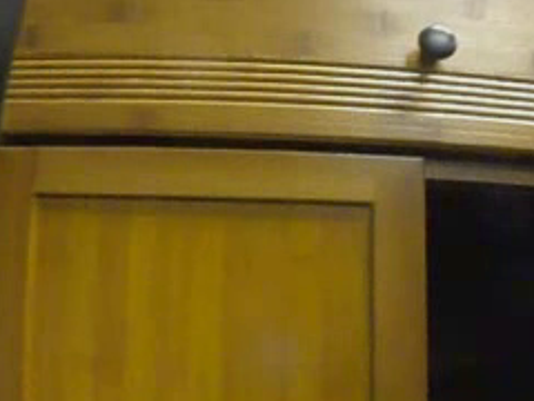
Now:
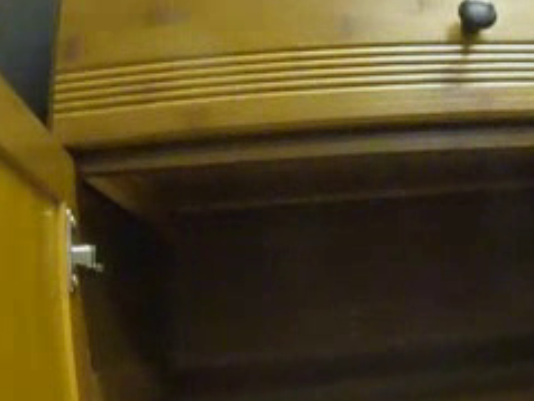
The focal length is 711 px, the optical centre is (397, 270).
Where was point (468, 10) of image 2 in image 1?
[428, 38]
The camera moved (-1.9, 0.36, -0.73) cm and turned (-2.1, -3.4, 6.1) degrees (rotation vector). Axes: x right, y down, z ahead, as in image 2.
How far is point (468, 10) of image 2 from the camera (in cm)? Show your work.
Same point in image 1: (428, 38)
Lens distortion: too large to triangulate
Estimated depth: about 45.0 cm
